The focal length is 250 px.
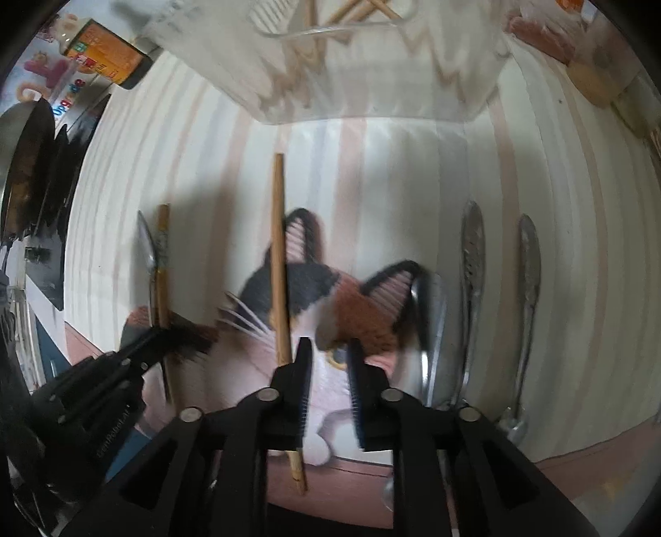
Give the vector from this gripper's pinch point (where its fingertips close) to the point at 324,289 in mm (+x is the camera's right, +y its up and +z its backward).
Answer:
(-4, 32, -5)

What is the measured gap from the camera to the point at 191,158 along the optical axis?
0.530 feet

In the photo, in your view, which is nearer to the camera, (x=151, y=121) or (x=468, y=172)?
(x=468, y=172)

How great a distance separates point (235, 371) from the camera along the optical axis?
15.0cm

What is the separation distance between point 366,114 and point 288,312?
0.411ft

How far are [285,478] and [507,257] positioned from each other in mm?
203

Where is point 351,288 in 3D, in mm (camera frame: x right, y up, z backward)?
(11, -4, -130)

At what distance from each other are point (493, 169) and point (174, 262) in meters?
0.22

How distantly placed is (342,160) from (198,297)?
5.04 inches

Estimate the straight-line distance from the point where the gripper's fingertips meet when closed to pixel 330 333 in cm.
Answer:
0.9

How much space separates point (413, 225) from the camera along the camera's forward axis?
0.403 ft

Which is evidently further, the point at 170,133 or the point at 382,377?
the point at 170,133

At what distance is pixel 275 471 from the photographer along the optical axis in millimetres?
143

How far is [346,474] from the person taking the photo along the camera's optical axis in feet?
0.43

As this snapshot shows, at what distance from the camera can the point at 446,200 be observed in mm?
118

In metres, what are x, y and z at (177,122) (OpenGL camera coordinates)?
(-0.140, 0.144, -0.168)

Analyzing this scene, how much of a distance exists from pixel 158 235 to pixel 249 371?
12.9cm

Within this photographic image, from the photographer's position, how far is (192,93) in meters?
0.17

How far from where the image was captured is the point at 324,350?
0.13 m

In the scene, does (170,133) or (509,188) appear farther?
(170,133)

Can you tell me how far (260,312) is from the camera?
0.477 ft

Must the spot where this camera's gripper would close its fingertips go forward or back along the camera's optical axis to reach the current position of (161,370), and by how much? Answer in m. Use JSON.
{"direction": "forward", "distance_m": 0.038}

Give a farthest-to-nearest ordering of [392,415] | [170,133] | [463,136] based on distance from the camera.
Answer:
1. [170,133]
2. [463,136]
3. [392,415]

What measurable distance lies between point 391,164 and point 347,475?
193 millimetres

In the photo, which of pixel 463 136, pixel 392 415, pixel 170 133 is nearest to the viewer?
pixel 392 415

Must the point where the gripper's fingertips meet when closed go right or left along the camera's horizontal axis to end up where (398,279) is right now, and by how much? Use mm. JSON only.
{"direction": "right", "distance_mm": 33}

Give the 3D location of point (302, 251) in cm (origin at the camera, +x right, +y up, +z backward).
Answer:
(-1.5, 1.6, -13.8)
